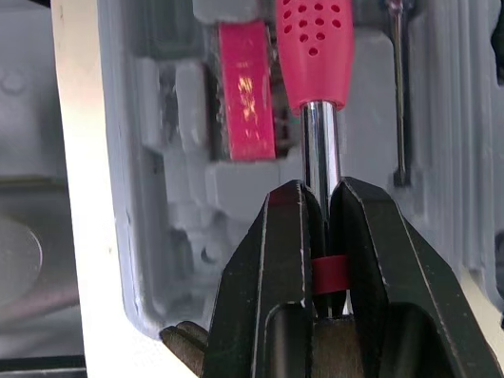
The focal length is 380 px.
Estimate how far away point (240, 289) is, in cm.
6.1
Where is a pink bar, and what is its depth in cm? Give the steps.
Location: (244, 68)
Opposite edges: (241, 24), (252, 159)
Apparent span = √((252 - 241)² + (159 - 24)²) = 135 px
True span ≈ 4.5 cm
Distance from the camera = focal length · true span / apparent span = 380 · 4.5 / 135 = 12.7 cm
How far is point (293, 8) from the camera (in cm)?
9.9
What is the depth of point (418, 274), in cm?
6.1
